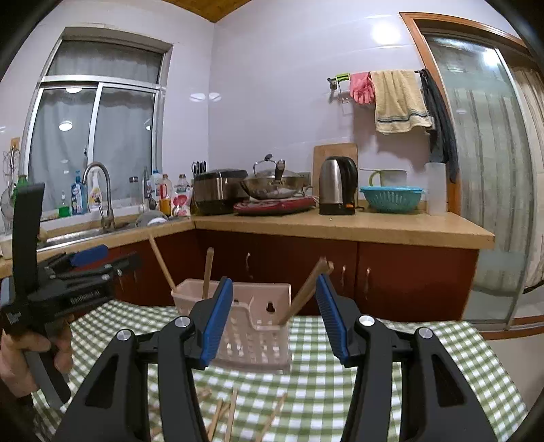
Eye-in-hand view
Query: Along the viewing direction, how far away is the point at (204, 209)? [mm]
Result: Around 1058 millimetres.
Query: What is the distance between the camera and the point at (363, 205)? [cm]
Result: Around 101.6 centimetres.
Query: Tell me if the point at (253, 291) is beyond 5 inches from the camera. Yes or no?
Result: Yes.
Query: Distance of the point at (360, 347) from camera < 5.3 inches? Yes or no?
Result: Yes.
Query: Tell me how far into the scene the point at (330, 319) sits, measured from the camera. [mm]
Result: Around 89 millimetres.
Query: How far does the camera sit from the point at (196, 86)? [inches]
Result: Around 56.8 inches.
